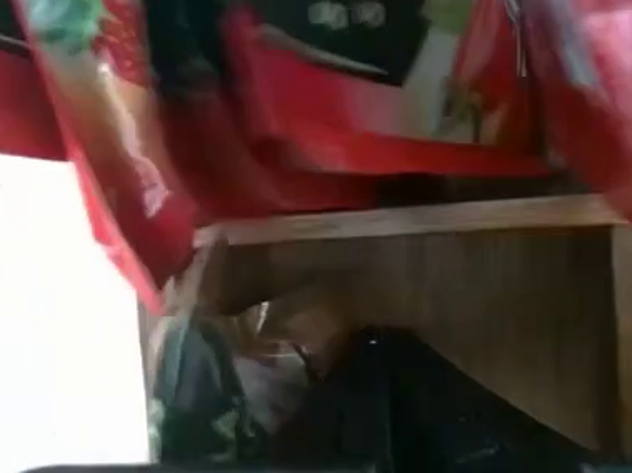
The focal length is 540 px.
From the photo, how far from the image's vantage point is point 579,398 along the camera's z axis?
10.5cm

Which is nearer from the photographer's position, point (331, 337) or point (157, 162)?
point (157, 162)

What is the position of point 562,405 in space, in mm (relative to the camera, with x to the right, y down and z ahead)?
(50, 34, 106)

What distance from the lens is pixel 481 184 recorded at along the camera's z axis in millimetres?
102

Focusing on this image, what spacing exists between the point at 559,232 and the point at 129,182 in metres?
0.079

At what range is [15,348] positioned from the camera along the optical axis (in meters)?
0.151

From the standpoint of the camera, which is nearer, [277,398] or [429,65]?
[429,65]

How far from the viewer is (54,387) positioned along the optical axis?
14.7 cm

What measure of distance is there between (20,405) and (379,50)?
0.139 metres

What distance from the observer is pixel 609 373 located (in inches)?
4.11

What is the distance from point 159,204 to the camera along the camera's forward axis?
0.253ft

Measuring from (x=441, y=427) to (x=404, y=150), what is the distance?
40 millimetres

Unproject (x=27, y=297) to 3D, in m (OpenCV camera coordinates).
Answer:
(-0.079, 0.017, 0.149)

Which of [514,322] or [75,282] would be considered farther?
[75,282]

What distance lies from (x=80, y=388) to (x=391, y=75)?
0.386 feet

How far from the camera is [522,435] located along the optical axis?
0.062 metres

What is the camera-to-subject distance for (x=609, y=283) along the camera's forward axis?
10.3 centimetres
